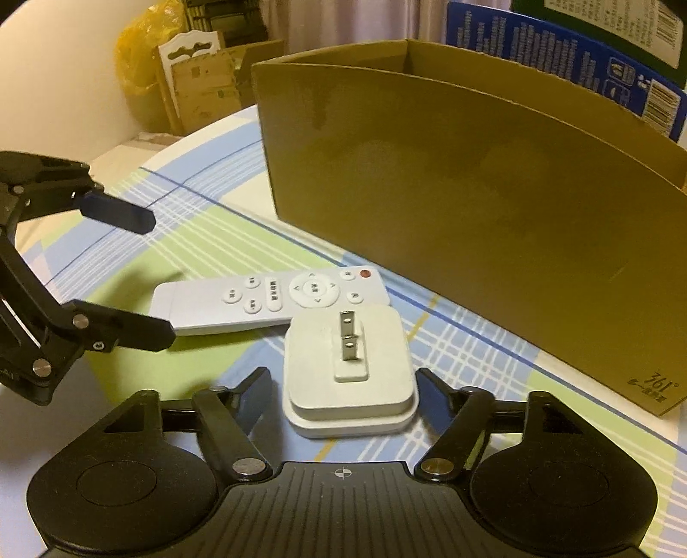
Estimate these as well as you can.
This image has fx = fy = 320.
Tell me how wide the white plug adapter is. Answer in a sentence.
Answer: It's about 5.8cm across.
the depth at the box at (492, 181)? Tell me briefly.
Answer: Around 12.5cm.
